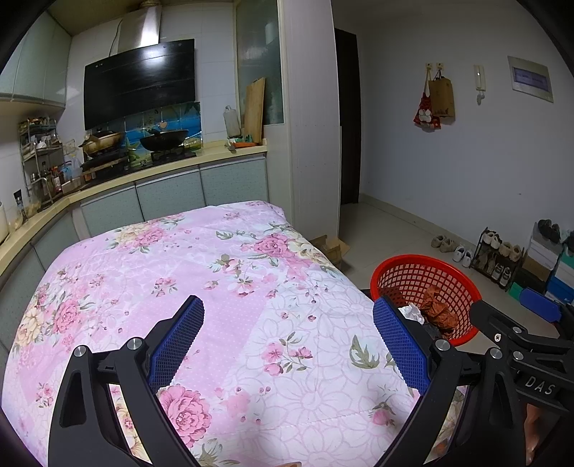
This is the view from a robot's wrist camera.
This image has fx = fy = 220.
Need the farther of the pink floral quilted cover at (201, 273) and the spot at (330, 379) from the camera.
pink floral quilted cover at (201, 273)
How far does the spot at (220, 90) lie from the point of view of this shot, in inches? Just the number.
53
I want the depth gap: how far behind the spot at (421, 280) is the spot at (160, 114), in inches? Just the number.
33
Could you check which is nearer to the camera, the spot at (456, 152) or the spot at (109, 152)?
spot at (109, 152)
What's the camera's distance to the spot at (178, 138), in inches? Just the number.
44
